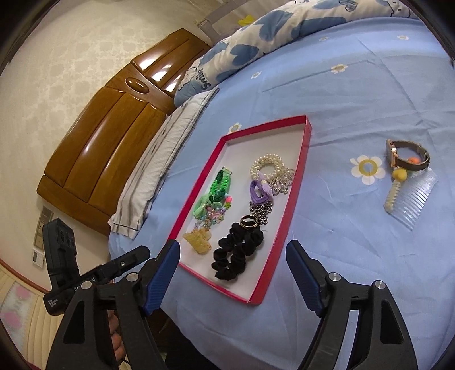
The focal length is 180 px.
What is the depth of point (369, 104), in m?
0.190
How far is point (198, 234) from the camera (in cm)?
25.9
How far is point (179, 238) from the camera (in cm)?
32.3
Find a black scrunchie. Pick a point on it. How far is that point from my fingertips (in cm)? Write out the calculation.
Where the fingertips would meet: at (232, 243), depth ≈ 12.9 cm
Black scrunchie: at (237, 238), depth ≈ 23.0 cm
Ahead = object depth - fingertip depth = 23.0 - 12.9 = 10.1 cm
Right of the fingertips ≈ 0.7 cm
Down from the fingertips ≈ 2.1 cm
Distance = √(ahead² + right² + down²) = √(10.1² + 0.7² + 2.1²) = 10.3 cm
